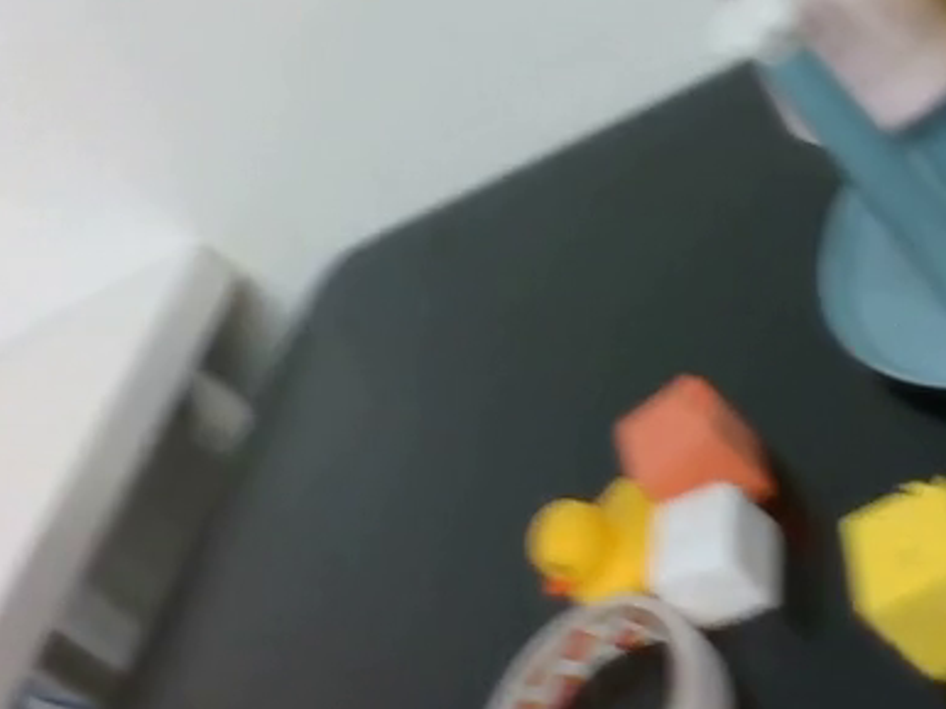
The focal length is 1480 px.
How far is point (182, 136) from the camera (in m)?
0.931
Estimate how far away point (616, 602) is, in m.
0.495
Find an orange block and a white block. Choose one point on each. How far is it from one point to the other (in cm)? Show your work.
Orange block: pixel (692, 437), depth ~ 50.6 cm
White block: pixel (716, 555), depth ~ 46.5 cm
Offset across the image ~ 3.3 cm
Depth offset = 50.6 - 46.5 = 4.1 cm
Total distance = sqrt(offset across the image**2 + depth offset**2) = sqrt(3.3**2 + 4.1**2) = 5.3 cm
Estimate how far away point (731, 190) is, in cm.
66.0
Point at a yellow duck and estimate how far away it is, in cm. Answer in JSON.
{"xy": [577, 538], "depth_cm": 52.5}
